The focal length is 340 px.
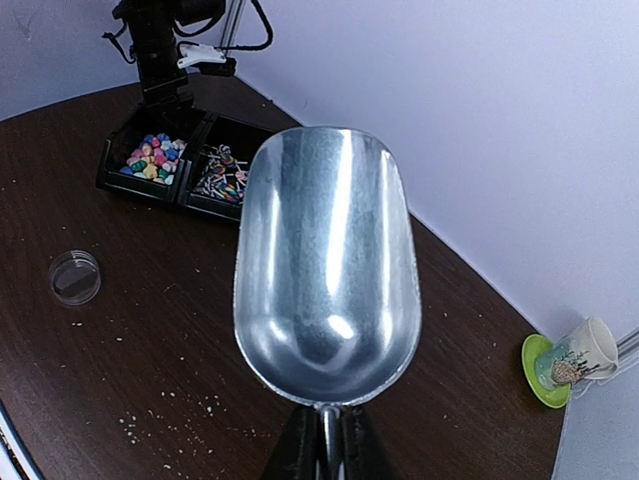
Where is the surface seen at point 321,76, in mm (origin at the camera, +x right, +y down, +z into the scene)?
(-6, -351, 682)

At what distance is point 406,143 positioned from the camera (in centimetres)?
63.4

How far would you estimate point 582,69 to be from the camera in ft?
1.262

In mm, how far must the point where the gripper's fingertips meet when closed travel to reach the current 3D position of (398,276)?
53

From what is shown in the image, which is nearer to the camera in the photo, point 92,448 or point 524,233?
point 92,448

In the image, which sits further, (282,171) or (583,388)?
(583,388)

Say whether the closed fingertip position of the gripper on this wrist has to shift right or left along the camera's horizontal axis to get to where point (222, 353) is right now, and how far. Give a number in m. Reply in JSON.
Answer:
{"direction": "left", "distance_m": 0.114}

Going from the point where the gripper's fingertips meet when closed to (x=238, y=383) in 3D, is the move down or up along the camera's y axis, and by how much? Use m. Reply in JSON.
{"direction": "down", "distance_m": 0.100}

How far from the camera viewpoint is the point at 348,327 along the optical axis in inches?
4.37

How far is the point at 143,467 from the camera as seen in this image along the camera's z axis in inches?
9.20

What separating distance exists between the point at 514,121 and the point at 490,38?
0.149 meters

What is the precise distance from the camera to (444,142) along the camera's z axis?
1.928 feet

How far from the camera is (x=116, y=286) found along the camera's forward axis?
0.341m

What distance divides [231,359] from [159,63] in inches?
14.90

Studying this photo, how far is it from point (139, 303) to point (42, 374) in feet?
0.463

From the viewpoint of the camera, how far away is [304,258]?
11.9 centimetres

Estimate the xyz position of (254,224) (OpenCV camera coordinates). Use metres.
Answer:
(-0.024, -0.005, 0.114)

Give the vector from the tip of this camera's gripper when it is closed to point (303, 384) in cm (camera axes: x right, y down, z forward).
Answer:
(-0.8, -1.2, 0.1)

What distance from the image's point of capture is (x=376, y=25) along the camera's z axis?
0.563m

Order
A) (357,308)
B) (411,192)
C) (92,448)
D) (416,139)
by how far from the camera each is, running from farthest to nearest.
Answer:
(411,192), (416,139), (92,448), (357,308)

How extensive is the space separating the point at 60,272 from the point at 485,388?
604mm

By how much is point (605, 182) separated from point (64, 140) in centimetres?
91.6

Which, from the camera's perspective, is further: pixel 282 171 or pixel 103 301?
pixel 103 301

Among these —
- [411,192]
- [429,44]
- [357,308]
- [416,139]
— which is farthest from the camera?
[411,192]

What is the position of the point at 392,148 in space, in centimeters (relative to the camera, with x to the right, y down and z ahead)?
(13.7, -17.9, 65.5)

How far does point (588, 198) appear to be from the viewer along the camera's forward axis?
45.8 cm

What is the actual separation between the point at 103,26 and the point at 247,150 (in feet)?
1.386
